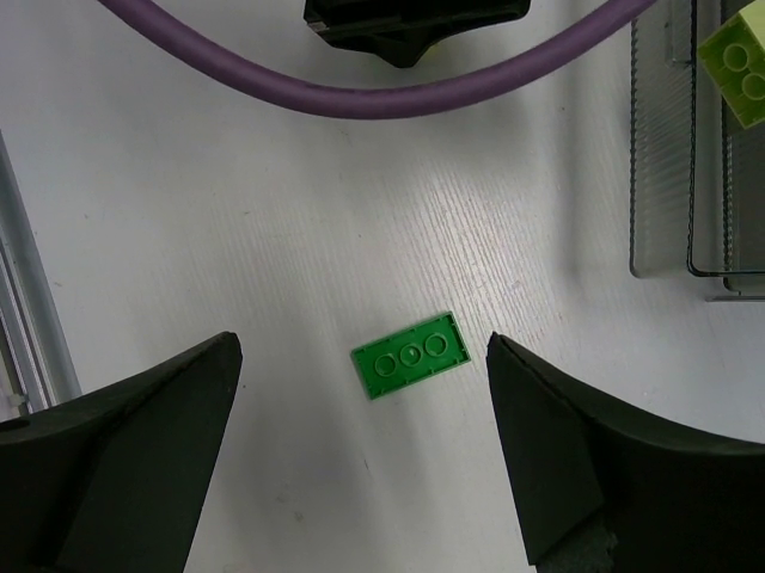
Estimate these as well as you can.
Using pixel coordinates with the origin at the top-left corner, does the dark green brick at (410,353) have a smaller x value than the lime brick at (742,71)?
yes
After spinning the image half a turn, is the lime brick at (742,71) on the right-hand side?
no
